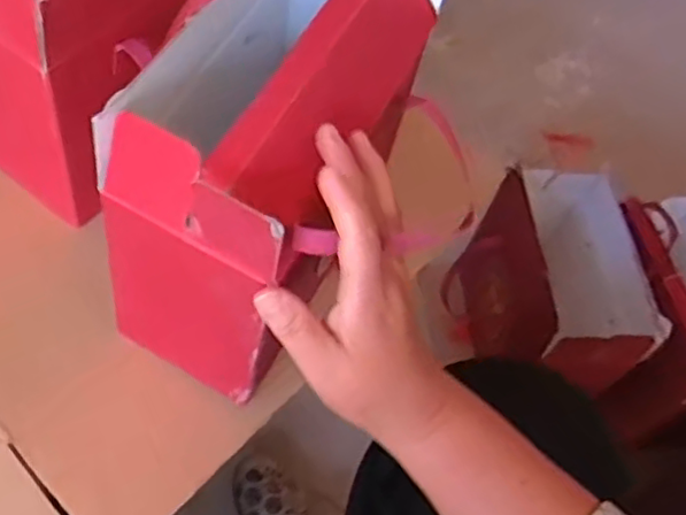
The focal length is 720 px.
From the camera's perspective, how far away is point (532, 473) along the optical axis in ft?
1.40

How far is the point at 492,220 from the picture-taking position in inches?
41.58

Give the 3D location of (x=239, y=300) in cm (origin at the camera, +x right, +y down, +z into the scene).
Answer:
(-6.2, 2.5, 41.6)

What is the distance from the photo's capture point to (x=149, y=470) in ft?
1.70

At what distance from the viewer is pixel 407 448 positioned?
0.42m

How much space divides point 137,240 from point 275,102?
0.12m

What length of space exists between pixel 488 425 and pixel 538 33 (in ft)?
4.34

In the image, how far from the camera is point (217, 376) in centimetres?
51.8

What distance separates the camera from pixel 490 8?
5.363 ft

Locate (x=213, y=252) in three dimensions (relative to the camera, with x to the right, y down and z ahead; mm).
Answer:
(-74, -3, 392)

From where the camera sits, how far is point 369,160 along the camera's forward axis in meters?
0.42

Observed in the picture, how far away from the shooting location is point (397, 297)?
0.41 metres

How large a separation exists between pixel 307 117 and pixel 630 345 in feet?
2.08

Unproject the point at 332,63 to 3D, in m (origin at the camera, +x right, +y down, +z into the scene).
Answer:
(-0.009, -0.118, 0.441)

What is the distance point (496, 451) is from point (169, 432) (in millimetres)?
242

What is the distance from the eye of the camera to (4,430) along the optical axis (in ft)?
1.59
